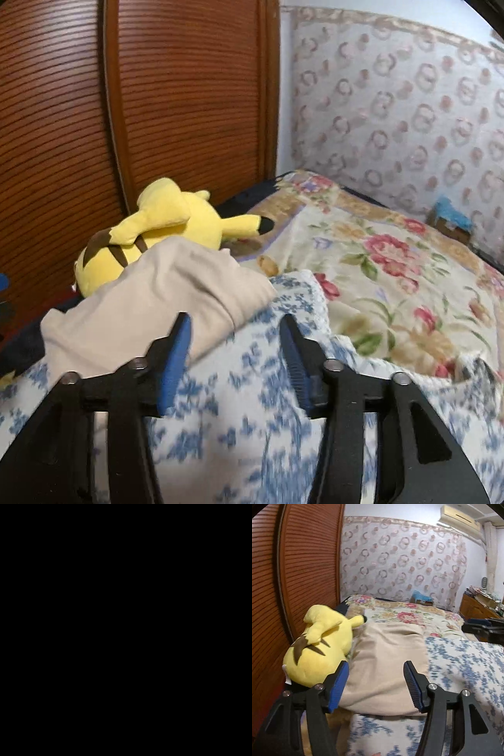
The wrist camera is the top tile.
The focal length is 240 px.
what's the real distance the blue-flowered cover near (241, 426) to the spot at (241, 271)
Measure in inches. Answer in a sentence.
The estimated distance from the spot at (241, 271) to the blue-flowered cover near (241, 426) is 6.4 in.

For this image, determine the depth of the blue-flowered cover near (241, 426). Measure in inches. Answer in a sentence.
The distance between the camera and the blue-flowered cover near (241, 426) comes out to 6.7 in.

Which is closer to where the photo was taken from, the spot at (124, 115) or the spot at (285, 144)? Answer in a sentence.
Comparing how far the spot at (124, 115) and the spot at (285, 144) are from the camera, the nearer is the spot at (124, 115).

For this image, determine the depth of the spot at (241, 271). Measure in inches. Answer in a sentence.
From where the picture was taken, the spot at (241, 271) is about 10.4 in away.

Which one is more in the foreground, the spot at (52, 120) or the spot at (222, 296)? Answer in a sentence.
Between the spot at (52, 120) and the spot at (222, 296), the one that comes first in depth is the spot at (222, 296).

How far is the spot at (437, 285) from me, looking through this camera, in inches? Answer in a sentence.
Measured from the camera, the spot at (437, 285) is 27.0 in away.

